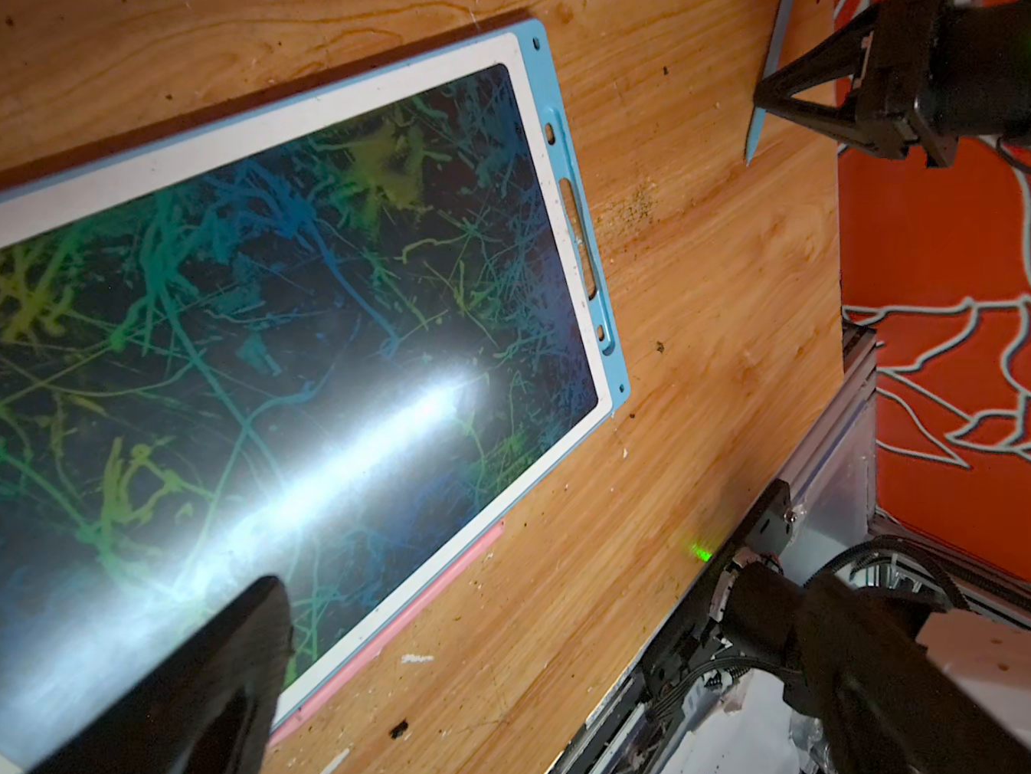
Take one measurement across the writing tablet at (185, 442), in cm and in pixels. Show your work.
True size: about 20.1 cm
Opposite edges: (94, 163), (282, 740)
Size in the image = sqrt((282 - 94)^2 + (740 - 163)^2) = 607 px
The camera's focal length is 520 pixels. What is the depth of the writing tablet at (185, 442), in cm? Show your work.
Distance = focal length * true size / size in the image = 520 * 20.1 / 607 = 17.2 cm
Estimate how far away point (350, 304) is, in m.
0.185
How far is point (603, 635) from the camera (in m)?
0.329
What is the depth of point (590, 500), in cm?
29.8
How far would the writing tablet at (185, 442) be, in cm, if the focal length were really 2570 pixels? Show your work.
Distance = focal length * true size / size in the image = 2570 * 20.1 / 607 = 85.1 cm
